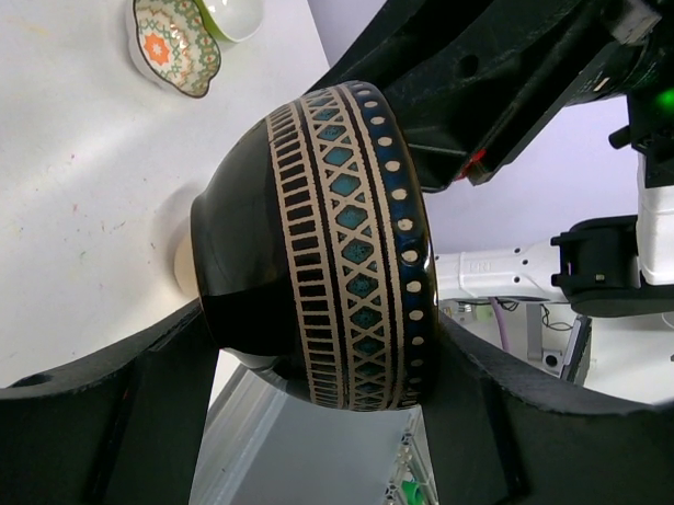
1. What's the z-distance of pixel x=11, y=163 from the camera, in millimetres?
307 millimetres
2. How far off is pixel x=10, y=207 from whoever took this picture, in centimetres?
30.5 centimetres
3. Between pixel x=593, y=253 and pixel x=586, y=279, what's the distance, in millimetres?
29 millimetres
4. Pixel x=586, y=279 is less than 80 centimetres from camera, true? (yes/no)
yes
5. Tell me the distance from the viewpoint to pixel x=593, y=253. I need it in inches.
17.3 inches
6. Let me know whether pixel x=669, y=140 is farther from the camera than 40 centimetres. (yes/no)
no
